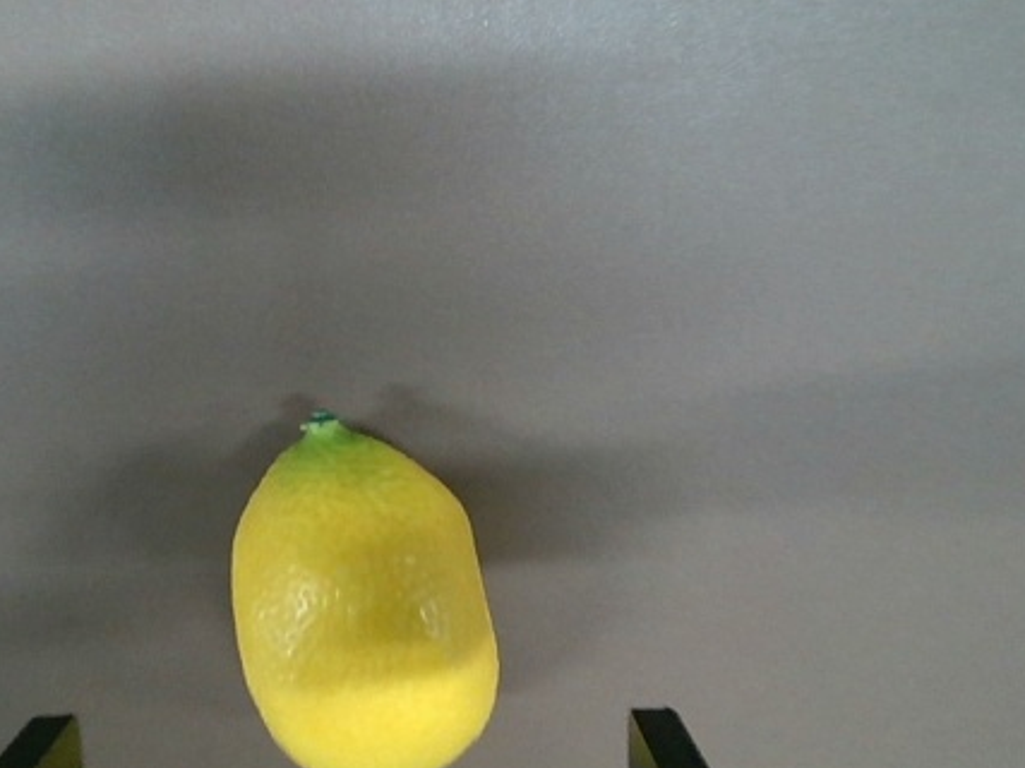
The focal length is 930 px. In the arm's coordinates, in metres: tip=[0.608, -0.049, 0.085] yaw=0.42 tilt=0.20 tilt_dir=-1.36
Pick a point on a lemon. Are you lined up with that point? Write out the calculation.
Lemon: pixel (363, 610)
Where the gripper would land: (371, 621)
Error right in the image ≈ -0.001 m
Error up in the image ≈ 0.002 m
Image right, in the arm's axes = (cos(yaw), sin(yaw)) = (cos(0.42), sin(0.42)) = (0.913, 0.408)
Image up, in the arm's axes = (-sin(yaw), cos(yaw)) = (-0.408, 0.913)
Move = error right · image right + error up · image up = -0.001 · (0.913, 0.408) + 0.002 · (-0.408, 0.913) = (-0.002, 0.001) m
Goal = tip + move = (0.608, -0.049) + (-0.002, 0.001) = (0.606, -0.048) m
Length of the move = √((-0.002)² + 0.001²) = 0.002 m
Lined up (within 0.02 m)? 0.002 < 0.02, so yes
